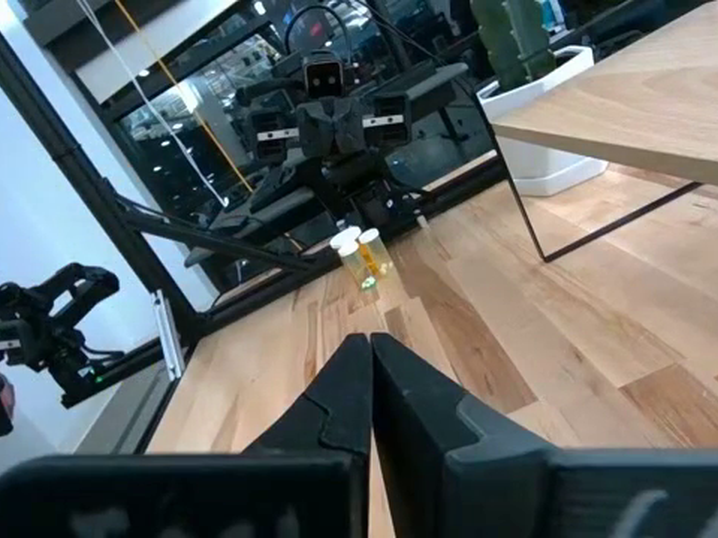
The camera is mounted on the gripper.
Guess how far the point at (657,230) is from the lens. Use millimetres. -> 441 mm from the camera.
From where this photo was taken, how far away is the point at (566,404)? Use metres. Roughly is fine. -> 0.32 m.
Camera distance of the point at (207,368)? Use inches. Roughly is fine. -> Roughly 26 in from the viewpoint.
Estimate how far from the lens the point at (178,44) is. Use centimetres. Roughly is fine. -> Close to 348 cm.
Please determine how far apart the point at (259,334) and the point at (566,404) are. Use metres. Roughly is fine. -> 0.46 m or so.
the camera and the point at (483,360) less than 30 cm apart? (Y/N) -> N
